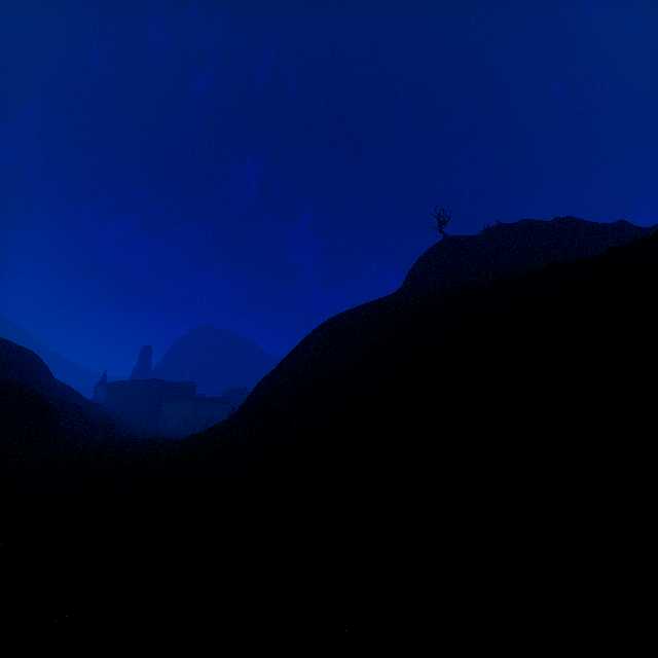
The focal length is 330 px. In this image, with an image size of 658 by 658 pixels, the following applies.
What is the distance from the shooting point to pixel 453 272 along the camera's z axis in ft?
94.2

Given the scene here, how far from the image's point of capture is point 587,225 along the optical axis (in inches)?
1173

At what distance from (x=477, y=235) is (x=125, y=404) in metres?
77.9

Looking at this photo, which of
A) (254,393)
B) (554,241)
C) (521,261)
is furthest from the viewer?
(554,241)

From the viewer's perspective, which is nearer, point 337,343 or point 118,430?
point 337,343

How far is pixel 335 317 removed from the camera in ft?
90.8

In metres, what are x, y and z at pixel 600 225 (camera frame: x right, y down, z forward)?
(24.67, -9.37, 29.84)

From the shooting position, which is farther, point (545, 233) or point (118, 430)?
point (118, 430)

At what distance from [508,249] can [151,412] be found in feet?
241

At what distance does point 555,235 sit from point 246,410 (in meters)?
29.5

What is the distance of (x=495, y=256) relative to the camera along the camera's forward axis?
2789 centimetres

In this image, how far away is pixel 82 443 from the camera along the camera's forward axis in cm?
1948

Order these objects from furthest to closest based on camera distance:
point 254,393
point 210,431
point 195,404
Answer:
point 195,404 → point 254,393 → point 210,431

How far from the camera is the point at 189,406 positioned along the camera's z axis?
225ft

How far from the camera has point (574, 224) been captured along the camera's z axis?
30.3 meters

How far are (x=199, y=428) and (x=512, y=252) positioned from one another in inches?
2546

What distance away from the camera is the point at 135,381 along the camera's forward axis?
7500cm

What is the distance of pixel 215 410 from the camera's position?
72688 mm

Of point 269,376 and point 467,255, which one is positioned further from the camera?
point 467,255

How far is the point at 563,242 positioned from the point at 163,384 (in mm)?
76722

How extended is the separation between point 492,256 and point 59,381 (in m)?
56.9

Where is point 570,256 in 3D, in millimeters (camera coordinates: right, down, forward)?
(17759, -5339, 24234)

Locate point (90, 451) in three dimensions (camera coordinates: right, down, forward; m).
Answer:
(-11.77, 6.07, 16.27)
